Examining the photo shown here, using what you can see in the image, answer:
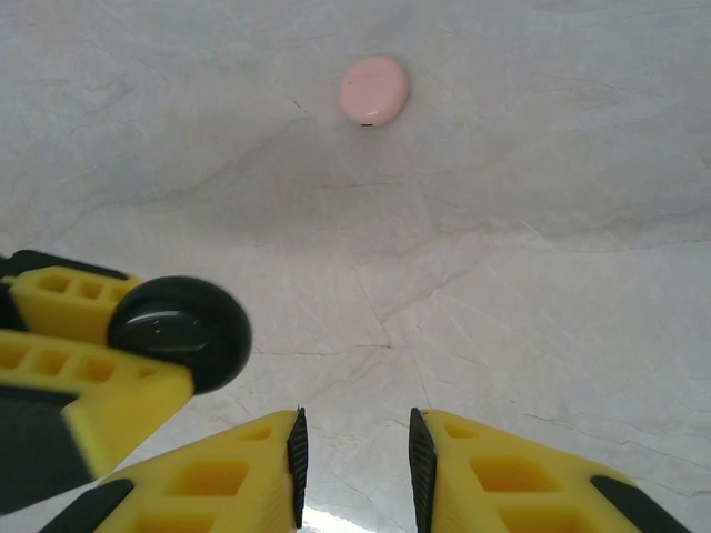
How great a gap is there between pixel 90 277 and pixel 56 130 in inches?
15.08

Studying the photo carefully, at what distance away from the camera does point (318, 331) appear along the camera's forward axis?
30.2 centimetres

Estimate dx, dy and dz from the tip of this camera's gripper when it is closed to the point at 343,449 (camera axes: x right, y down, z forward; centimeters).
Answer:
(-0.6, 8.2, 18.8)

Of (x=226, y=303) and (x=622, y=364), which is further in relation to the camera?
(x=622, y=364)

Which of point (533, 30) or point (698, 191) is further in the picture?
point (533, 30)

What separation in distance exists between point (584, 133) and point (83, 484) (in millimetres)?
298

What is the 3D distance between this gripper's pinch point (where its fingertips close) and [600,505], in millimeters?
49

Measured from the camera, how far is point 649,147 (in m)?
0.248

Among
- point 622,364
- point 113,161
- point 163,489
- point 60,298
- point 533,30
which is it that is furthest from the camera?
point 113,161

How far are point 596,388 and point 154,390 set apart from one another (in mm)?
221

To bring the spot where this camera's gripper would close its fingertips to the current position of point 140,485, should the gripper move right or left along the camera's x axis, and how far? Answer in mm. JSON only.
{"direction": "left", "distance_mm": 31}

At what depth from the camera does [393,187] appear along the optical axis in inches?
11.85

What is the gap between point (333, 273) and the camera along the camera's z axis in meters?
0.306

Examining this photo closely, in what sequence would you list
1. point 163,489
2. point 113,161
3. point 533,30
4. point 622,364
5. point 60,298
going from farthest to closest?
point 113,161 → point 533,30 → point 622,364 → point 60,298 → point 163,489

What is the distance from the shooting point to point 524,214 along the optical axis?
0.874 feet

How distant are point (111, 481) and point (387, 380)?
8.95 inches

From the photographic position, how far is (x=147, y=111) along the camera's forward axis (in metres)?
0.406

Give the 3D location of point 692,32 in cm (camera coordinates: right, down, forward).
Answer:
(19.7, -13.6, 25.0)

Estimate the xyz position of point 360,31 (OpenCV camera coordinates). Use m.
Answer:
(0.008, -0.182, 0.334)

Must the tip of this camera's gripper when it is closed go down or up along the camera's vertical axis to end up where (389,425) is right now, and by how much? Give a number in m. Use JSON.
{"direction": "down", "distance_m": 0.064}

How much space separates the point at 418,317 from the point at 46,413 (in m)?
0.204

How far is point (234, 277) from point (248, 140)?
113 millimetres

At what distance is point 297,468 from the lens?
0.081 metres

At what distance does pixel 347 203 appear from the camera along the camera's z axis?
0.312 m

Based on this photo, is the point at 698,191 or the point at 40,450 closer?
the point at 40,450

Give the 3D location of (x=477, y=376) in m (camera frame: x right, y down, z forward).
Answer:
(0.076, 0.065, 0.260)

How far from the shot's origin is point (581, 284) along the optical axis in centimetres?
24.8
